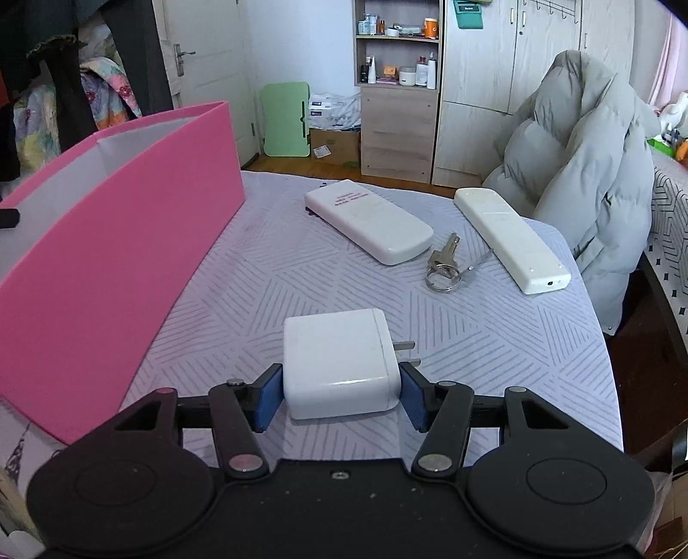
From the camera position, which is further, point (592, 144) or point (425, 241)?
point (592, 144)

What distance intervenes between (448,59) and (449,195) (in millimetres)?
810

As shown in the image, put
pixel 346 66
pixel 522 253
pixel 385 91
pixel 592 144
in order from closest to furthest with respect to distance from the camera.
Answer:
pixel 522 253 < pixel 592 144 < pixel 385 91 < pixel 346 66

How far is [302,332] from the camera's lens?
0.137 m

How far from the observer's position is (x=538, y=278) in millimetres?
206

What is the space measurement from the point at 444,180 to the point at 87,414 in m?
2.001

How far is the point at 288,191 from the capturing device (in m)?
0.322

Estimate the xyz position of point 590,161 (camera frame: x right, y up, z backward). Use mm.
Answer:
(462, 256, -415)

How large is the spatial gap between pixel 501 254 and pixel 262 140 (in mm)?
2451

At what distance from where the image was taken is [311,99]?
5.968ft

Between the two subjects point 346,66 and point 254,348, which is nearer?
point 254,348

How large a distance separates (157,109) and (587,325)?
1049 millimetres

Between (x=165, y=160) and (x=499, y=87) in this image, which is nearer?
(x=165, y=160)

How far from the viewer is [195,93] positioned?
4.620 feet

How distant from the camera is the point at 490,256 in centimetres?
24.6

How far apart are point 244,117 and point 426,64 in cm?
129.4

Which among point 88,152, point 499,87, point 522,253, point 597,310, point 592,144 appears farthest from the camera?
point 499,87

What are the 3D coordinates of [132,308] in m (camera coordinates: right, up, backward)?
(-0.126, -0.006, -0.165)

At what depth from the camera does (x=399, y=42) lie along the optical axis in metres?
1.410

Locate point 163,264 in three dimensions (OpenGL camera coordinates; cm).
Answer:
(-11.9, 2.4, -19.3)

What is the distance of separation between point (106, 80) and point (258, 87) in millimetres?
1563

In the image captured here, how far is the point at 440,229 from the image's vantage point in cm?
27.2

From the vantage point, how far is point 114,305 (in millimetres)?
150
